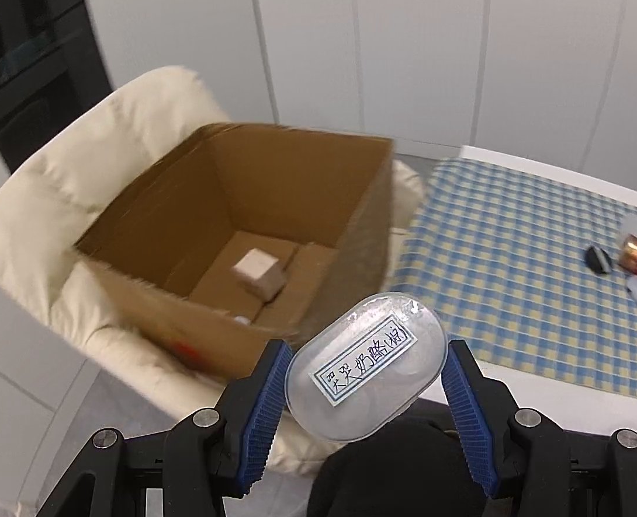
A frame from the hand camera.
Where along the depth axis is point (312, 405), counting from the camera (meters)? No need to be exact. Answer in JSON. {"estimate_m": 0.11}
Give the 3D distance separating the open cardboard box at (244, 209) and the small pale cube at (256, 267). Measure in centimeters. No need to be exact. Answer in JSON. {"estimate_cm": 14}
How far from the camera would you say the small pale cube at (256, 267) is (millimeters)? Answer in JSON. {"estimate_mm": 500}
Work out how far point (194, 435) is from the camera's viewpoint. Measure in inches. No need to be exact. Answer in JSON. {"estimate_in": 3}
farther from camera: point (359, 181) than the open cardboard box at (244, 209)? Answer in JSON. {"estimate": false}
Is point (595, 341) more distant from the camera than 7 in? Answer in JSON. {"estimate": true}
